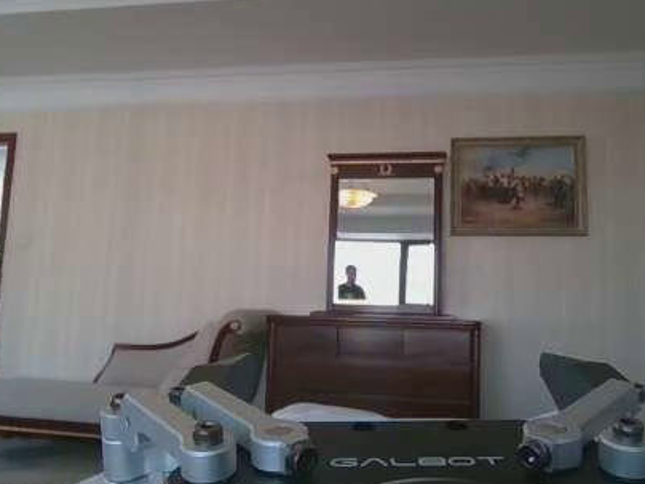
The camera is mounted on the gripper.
depth from camera for point x=382, y=352
Use meters. No need to be exact. From the lens, point x=382, y=352 is about 3.4 m away.
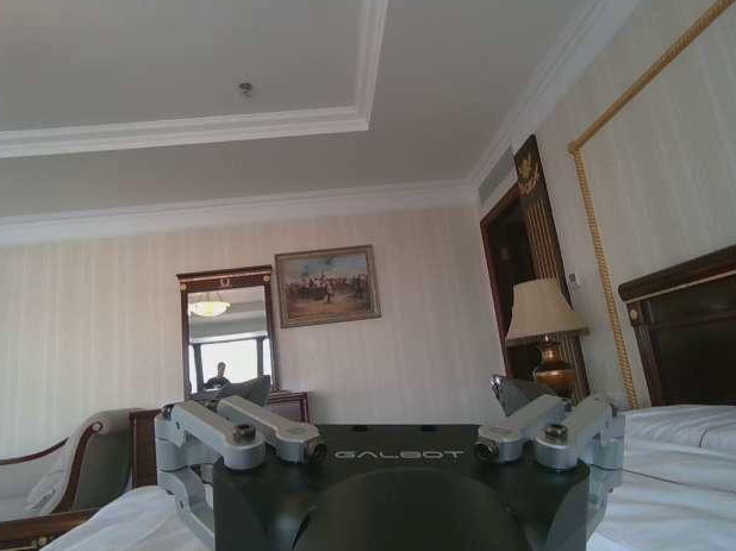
depth from camera for point x=561, y=379
Use meters. No need to be exact. From the lens, point x=561, y=379 is about 2.4 m away.
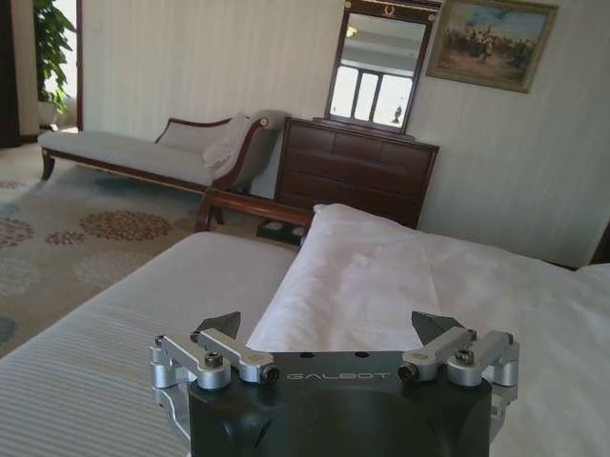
depth from camera for point x=189, y=146
Use meters. No need to be exact. From the lens, point x=189, y=146 is about 3.4 m away.
